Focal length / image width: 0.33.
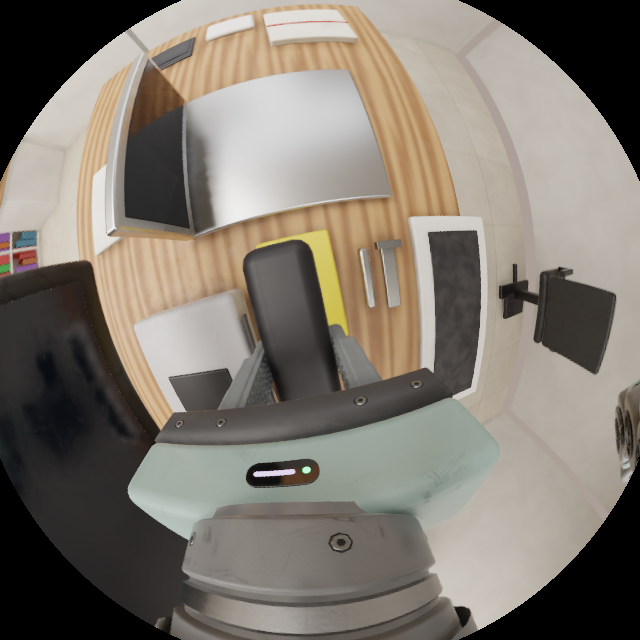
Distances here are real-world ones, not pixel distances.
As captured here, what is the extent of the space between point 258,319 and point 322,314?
42 millimetres

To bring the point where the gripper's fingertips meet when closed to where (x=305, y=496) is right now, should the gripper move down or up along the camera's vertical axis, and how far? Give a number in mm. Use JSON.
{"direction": "down", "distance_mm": 18}

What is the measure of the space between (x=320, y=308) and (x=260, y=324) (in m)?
0.041

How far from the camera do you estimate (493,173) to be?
3.427 feet

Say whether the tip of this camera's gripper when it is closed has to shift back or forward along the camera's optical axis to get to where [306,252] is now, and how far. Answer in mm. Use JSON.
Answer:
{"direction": "back", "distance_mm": 56}

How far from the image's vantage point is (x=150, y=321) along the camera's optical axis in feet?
1.214

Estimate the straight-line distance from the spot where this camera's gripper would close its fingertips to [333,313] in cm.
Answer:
27.0

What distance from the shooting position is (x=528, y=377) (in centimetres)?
158.2

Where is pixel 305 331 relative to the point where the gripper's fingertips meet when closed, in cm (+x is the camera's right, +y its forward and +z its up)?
(0.7, -4.9, 1.4)

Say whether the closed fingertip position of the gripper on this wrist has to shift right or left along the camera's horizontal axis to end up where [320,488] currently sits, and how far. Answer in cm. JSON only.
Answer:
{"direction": "right", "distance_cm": 1.6}

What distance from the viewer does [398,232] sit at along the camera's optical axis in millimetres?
446

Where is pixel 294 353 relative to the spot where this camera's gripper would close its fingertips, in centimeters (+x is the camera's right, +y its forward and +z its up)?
(-0.1, -4.6, -0.1)

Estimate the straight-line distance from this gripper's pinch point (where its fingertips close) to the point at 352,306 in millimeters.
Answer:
324

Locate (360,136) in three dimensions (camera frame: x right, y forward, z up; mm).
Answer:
(95, 353, 430)

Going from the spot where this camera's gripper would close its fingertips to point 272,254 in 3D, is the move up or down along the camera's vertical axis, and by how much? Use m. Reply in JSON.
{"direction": "up", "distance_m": 0.062}

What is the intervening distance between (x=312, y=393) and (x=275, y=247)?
0.103 meters

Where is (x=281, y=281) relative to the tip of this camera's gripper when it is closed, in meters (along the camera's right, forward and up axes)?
(-0.008, -0.056, 0.045)

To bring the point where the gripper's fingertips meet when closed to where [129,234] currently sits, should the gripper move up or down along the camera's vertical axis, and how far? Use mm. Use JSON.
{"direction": "up", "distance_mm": 145}

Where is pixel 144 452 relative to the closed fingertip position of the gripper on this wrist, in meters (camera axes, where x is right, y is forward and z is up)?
(-0.242, 0.003, -0.174)

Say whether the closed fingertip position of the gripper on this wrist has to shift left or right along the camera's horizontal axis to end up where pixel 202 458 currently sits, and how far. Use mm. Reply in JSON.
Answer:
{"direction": "left", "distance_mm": 19}
